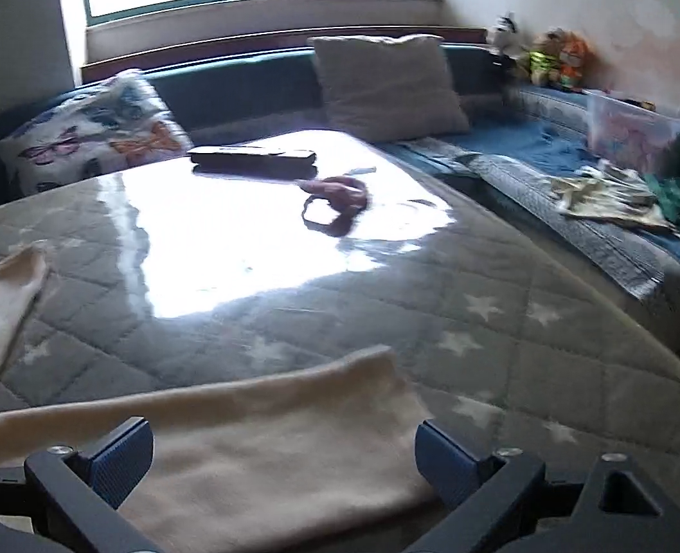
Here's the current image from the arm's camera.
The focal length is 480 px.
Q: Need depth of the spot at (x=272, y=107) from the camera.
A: Approx. 182.1 centimeters
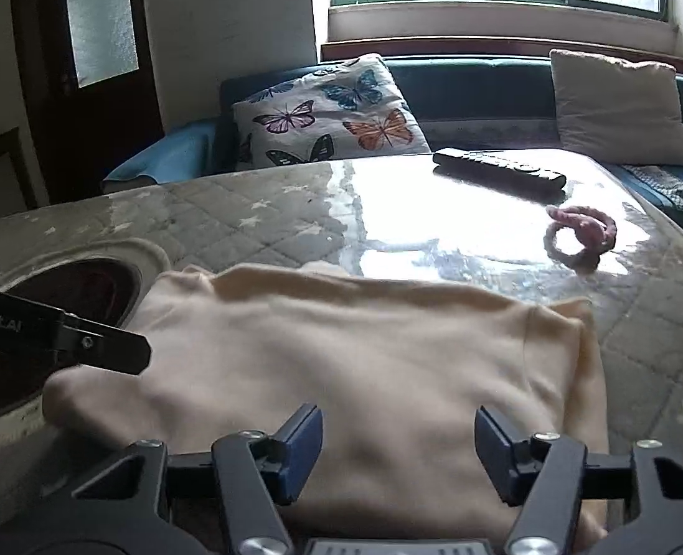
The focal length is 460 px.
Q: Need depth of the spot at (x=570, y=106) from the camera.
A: Approx. 157.4 centimeters
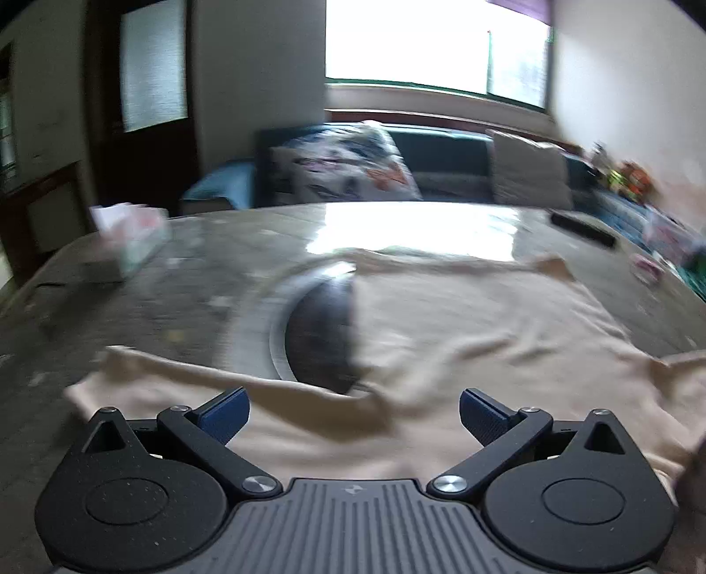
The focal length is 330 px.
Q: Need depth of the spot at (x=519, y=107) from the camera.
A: Approx. 222.1 centimeters
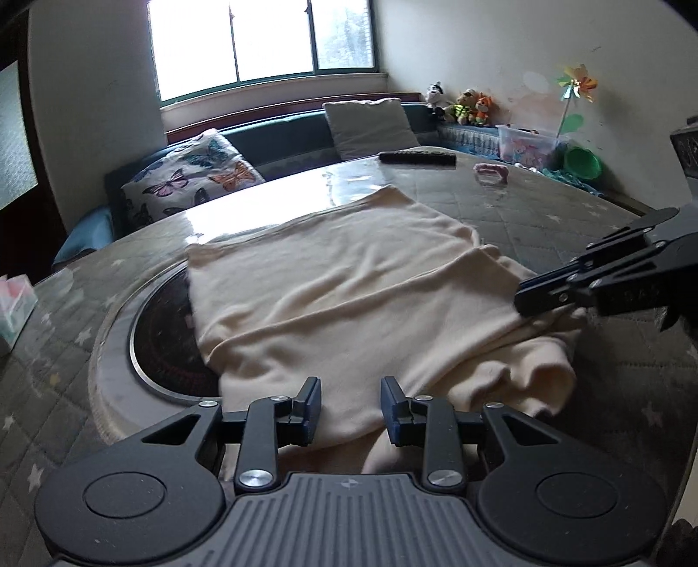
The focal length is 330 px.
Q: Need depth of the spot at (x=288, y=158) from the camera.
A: Approx. 176.5 centimeters
